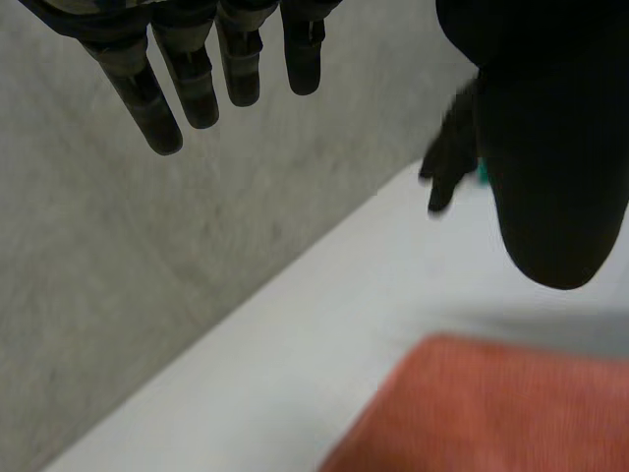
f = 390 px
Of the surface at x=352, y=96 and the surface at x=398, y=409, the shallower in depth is the surface at x=398, y=409.
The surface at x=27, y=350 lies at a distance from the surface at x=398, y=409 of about 52.9 centimeters.
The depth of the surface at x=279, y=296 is 65.3 centimeters.
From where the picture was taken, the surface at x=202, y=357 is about 59.5 centimeters away.
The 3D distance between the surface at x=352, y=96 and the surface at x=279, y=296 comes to 49.7 centimeters.
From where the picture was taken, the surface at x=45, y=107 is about 54.7 centimeters away.
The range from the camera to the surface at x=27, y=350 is 52.9 centimeters.
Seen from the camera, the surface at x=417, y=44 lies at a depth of 100.7 centimeters.
